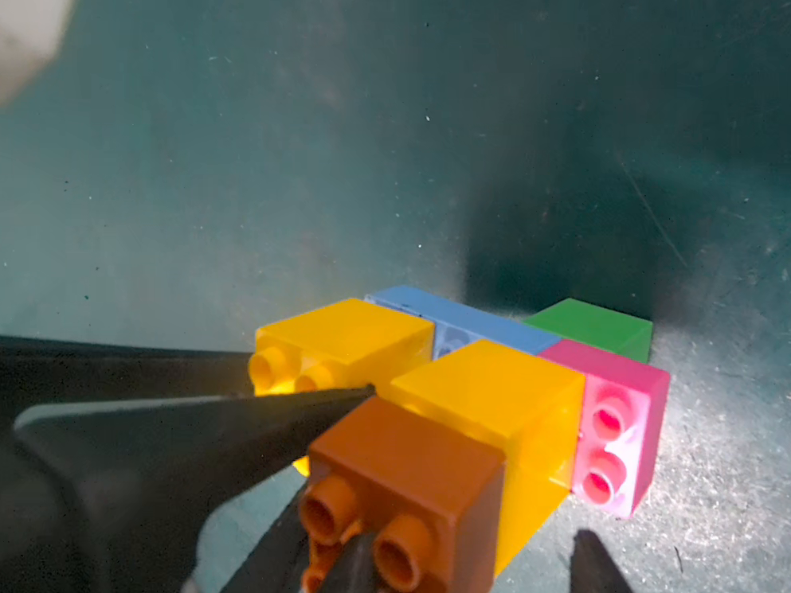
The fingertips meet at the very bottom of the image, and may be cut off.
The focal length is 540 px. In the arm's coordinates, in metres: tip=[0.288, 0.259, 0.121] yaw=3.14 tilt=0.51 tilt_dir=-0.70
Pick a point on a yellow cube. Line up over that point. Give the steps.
Yellow cube: pixel (508, 398)
Spot straight below the gripper: (460, 569)
Offset right in the image ≈ 0.000 m
Offset up in the image ≈ 0.021 m
Image right, in the arm's axes = (cos(yaw), sin(yaw)) = (cos(3.14), sin(3.14)) = (-1.000, 0.002)
Image up, in the arm's axes = (-sin(yaw), cos(yaw)) = (-0.002, -1.000)
Move = offset right * image right + offset up * image up = 0.000 * (-1.000, 0.002) + 0.021 * (-0.002, -1.000) = (0.000, -0.021) m
New position = tip + move = (0.288, 0.259) + (0.000, -0.021) = (0.288, 0.238) m
Distance to move = sqrt(0.000^2 + (-0.021)^2) = 0.021 m
Already lined up (within 0.02 m)? 0.021 >= 0.02, so no
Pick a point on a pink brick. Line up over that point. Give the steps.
Pink brick: pixel (625, 384)
Spot straight below the gripper: (460, 569)
Offset right in the image ≈ 0.022 m
Offset up in the image ≈ 0.019 m
Image right, in the arm's axes = (cos(yaw), sin(yaw)) = (cos(3.14), sin(3.14)) = (-1.000, 0.002)
Image up, in the arm's axes = (-sin(yaw), cos(yaw)) = (-0.002, -1.000)
Move = offset right * image right + offset up * image up = 0.022 * (-1.000, 0.002) + 0.019 * (-0.002, -1.000) = (-0.022, -0.019) m
New position = tip + move = (0.288, 0.259) + (-0.022, -0.019) = (0.266, 0.240) m
Distance to move = sqrt((-0.022)^2 + (-0.019)^2) = 0.029 m
Already lined up (within 0.02 m)? 0.029 >= 0.02, so no
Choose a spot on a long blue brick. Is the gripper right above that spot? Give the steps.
Long blue brick: pixel (466, 325)
Spot straight below the gripper: (460, 569)
Offset right in the image ≈ -0.025 m
Offset up in the image ≈ 0.025 m
Image right, in the arm's axes = (cos(yaw), sin(yaw)) = (cos(3.14), sin(3.14)) = (-1.000, 0.002)
Image up, in the arm's axes = (-sin(yaw), cos(yaw)) = (-0.002, -1.000)
Move = offset right * image right + offset up * image up = -0.025 * (-1.000, 0.002) + 0.025 * (-0.002, -1.000) = (0.025, -0.025) m
New position = tip + move = (0.288, 0.259) + (0.025, -0.025) = (0.313, 0.234) m
Distance to move = sqrt(0.025^2 + (-0.025)^2) = 0.035 m
Lined up (within 0.02 m)? 0.035 >= 0.02, so no
